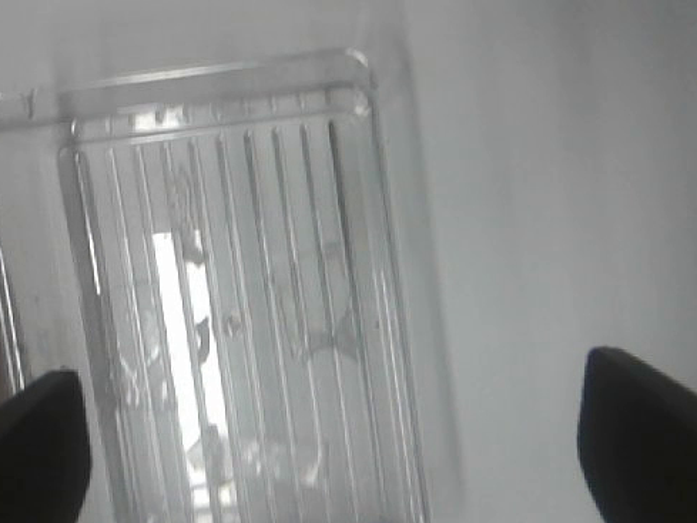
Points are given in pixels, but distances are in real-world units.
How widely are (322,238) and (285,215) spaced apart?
17mm

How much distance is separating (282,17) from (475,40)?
72 mm

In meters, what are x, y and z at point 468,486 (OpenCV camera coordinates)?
(0.047, 0.088, 0.289)

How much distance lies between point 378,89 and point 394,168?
0.031 meters

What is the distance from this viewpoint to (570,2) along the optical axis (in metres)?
0.261

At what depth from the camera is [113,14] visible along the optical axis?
10.41 inches

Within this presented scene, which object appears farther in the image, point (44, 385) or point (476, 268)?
point (476, 268)

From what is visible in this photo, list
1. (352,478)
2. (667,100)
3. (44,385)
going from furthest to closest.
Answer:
(352,478)
(667,100)
(44,385)

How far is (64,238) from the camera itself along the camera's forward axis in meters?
0.277

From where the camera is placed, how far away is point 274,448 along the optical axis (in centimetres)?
28.8

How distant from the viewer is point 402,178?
0.271 meters

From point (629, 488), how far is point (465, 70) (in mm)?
188

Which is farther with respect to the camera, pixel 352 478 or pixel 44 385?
pixel 352 478

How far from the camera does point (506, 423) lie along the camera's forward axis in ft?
0.933

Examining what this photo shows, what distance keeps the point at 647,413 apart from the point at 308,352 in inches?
7.45

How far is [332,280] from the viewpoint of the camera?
0.908 ft

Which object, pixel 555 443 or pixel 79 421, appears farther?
pixel 555 443

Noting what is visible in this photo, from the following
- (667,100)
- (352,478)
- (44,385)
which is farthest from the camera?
(352,478)

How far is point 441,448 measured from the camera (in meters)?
0.287

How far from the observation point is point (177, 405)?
286mm

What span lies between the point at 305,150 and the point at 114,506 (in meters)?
0.164

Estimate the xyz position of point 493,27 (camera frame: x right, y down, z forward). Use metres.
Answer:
(0.054, -0.087, 0.263)

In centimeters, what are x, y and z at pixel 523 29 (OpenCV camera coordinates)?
(6.5, -8.6, 26.3)
